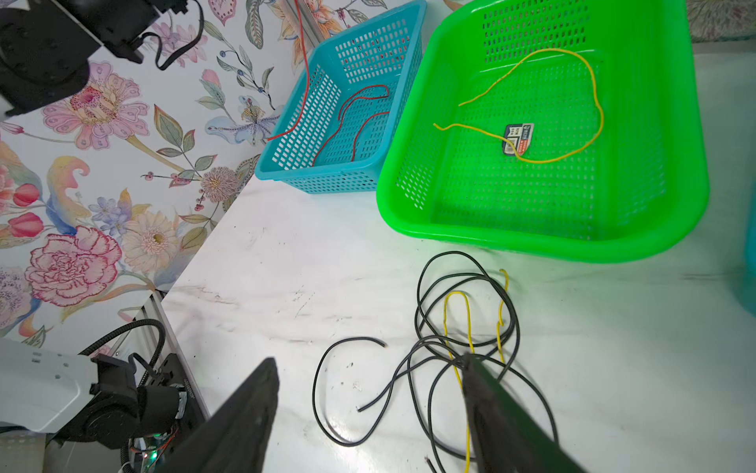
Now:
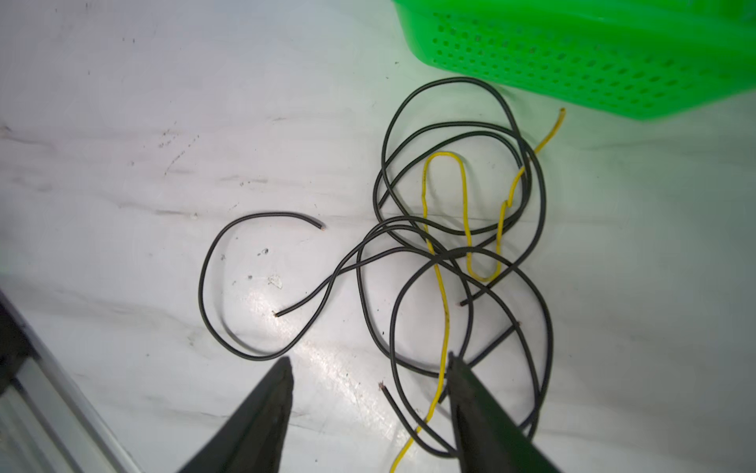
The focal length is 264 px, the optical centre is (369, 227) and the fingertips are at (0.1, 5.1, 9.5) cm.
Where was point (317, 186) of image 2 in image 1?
[381, 318]
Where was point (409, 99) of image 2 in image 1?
[429, 263]
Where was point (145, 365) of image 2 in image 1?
[276, 451]
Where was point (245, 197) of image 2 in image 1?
[339, 329]
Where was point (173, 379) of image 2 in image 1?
[293, 463]
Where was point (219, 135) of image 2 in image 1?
[325, 291]
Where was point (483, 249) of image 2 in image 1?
[489, 357]
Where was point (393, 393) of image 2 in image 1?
[434, 465]
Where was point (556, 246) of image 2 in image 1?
[541, 352]
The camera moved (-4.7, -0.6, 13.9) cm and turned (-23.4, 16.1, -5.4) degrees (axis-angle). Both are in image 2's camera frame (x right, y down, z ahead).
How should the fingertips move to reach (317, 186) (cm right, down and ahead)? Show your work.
Match in image 1: (381, 318)
Lens distortion: small, but non-square pixels can throw off triangulation
Depth ≈ 21.5 cm
Right of the camera ≈ -4.2 cm
Down from the camera ≈ -3.1 cm
Offset = (right, down, depth) - fingertips = (-4.2, -3.1, 21.5) - (0.1, 5.1, 9.5) = (-4.3, -8.2, 12.0) cm
Between the fingers? no
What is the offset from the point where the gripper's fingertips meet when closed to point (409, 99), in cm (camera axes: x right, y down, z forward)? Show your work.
Match in image 1: (429, 263)
Lens distortion: small, but non-square pixels can throw off triangulation
Depth ≈ 19.3 cm
Right of the camera ≈ 2.9 cm
Down from the camera ≈ -8.7 cm
Offset = (right, down, depth) - fingertips = (2.9, -8.7, 19.3) - (0.1, 5.1, 9.5) = (2.8, -13.8, 9.8) cm
Between the fingers? no
